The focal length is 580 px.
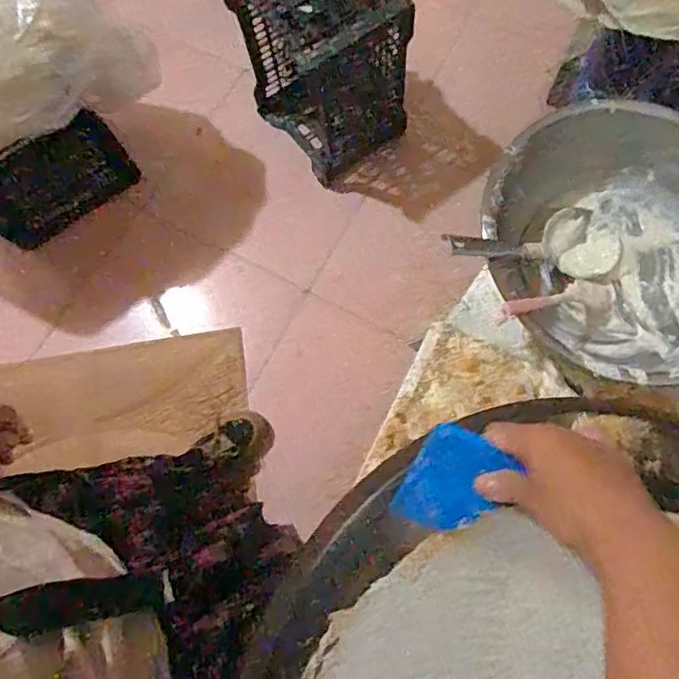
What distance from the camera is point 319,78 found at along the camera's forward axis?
144.8 cm

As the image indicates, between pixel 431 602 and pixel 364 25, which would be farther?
pixel 364 25

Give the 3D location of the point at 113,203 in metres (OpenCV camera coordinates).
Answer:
(-0.586, -0.363, 1.530)

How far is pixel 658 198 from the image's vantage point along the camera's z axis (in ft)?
2.68

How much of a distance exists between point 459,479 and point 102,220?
139.3 centimetres

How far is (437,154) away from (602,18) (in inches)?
30.98

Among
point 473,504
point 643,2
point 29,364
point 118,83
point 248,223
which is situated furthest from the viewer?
point 248,223

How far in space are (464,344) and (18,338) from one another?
1.26 m

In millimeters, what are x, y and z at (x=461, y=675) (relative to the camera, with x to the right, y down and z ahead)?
(92, 242, 453)

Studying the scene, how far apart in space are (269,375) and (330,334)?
176 mm

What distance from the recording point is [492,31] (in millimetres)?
1546

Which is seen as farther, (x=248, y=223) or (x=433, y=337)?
(x=248, y=223)

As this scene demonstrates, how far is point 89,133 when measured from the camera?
4.332 feet

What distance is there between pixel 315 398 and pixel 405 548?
94.1cm

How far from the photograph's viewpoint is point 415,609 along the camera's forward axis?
1.517ft

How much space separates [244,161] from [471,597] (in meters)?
1.39

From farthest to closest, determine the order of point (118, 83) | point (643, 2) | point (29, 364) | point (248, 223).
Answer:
point (248, 223), point (29, 364), point (118, 83), point (643, 2)

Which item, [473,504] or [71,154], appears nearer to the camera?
[473,504]

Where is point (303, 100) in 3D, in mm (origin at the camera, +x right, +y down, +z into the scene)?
(-94, -649, 1501)

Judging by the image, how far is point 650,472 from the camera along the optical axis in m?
0.48

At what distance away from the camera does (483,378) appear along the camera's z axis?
79.9 cm

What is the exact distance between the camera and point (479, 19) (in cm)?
154.5

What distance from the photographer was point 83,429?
4.495 feet
